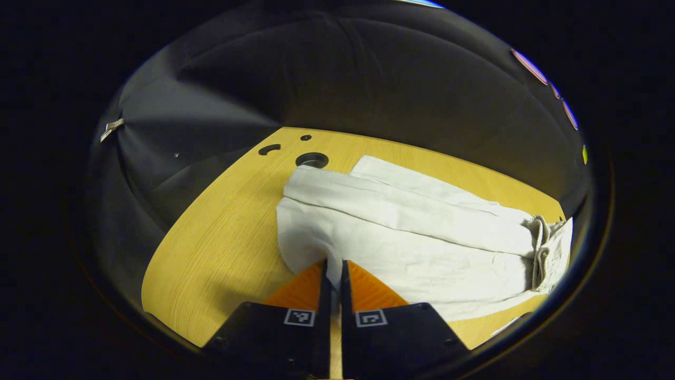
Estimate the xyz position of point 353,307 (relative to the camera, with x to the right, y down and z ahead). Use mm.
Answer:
(9, 70, 72)

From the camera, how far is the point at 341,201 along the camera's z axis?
194mm

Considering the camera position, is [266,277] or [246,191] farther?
[246,191]

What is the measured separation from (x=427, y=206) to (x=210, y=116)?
510 mm

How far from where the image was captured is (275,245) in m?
0.162

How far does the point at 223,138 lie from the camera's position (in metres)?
0.355

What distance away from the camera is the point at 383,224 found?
0.580 ft

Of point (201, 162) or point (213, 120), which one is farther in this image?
point (201, 162)

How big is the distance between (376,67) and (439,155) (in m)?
0.239

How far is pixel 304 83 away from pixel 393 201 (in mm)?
275

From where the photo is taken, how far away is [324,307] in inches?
2.78

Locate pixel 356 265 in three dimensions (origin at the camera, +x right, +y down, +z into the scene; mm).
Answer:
(16, 67, 127)

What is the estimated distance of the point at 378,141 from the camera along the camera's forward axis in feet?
1.104

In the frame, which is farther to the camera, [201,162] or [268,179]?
[201,162]

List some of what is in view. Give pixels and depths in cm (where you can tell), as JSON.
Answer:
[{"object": "wooden bench", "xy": [221, 231], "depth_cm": 16.5}, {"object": "gathered waist", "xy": [542, 248]}, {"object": "white trousers", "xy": [422, 238], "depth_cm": 16.5}]

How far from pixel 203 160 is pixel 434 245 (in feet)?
1.881

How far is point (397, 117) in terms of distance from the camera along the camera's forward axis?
0.274 meters

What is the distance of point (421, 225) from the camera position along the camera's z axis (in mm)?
174
